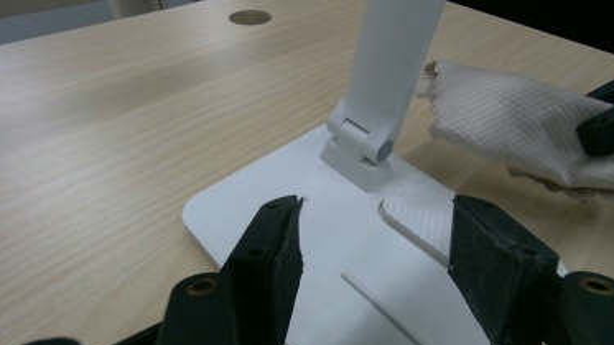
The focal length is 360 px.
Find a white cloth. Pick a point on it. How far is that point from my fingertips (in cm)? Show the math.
Where the fingertips would meet: at (377, 221), depth ~ 11.4 cm
White cloth: at (507, 117), depth ~ 18.0 cm
Ahead = object depth - fingertip depth = 18.0 - 11.4 = 6.6 cm
Right of the fingertips ~ 7.2 cm
Down from the fingertips ~ -4.8 cm
Distance = sqrt(ahead**2 + right**2 + down**2) = sqrt(6.6**2 + 7.2**2 + (-4.8)**2) = 10.9 cm
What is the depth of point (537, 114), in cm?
17.9
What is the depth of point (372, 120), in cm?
18.7
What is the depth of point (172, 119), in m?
0.27
